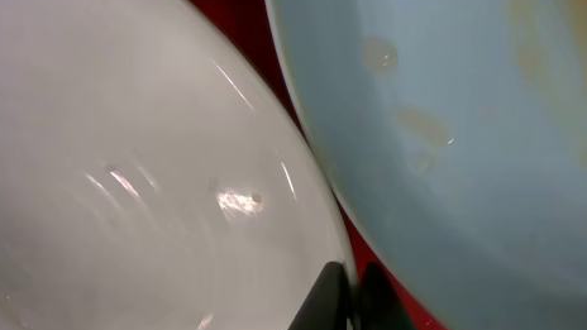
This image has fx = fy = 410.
The depth of the white plate at (149,234) is 11.4 cm.
